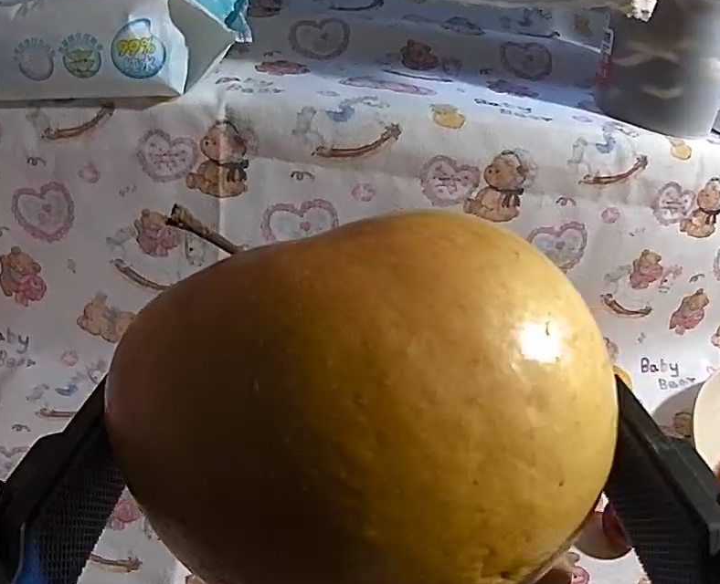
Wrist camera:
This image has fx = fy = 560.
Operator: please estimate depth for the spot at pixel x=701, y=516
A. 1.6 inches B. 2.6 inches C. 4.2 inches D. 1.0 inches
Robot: B
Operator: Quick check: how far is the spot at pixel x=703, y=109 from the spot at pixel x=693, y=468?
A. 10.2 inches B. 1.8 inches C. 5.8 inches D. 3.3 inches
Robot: A
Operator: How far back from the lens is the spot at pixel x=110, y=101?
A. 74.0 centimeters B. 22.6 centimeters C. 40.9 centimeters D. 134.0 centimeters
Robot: B
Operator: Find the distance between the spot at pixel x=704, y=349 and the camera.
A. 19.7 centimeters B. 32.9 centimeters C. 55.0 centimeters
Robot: B
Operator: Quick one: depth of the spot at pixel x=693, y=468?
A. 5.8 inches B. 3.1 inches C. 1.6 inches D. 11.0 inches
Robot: B
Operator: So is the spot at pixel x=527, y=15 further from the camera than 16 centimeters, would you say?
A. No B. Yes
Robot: B
